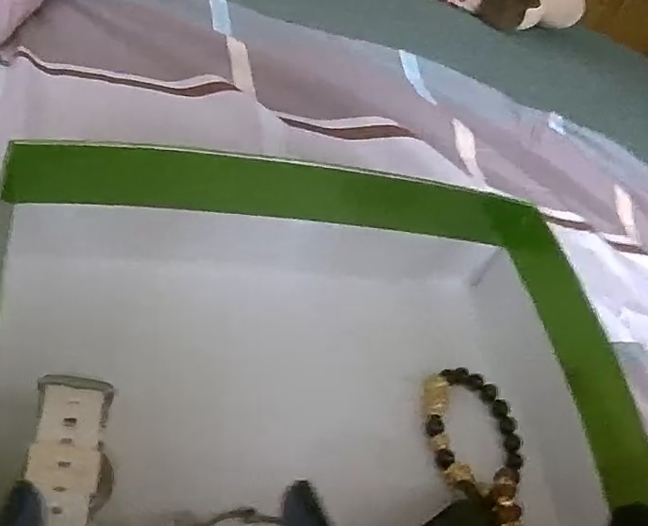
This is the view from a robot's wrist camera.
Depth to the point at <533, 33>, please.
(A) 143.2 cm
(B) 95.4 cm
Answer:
(B) 95.4 cm
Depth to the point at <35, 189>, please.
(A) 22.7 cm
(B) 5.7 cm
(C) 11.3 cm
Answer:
(A) 22.7 cm
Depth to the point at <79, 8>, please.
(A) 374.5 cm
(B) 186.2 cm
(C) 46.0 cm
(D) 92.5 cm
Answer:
(C) 46.0 cm
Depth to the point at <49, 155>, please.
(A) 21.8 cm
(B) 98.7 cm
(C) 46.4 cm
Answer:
(A) 21.8 cm
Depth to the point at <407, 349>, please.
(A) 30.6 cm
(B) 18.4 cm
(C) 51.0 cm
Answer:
(A) 30.6 cm
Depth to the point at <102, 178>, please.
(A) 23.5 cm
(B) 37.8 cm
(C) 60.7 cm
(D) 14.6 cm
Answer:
(A) 23.5 cm
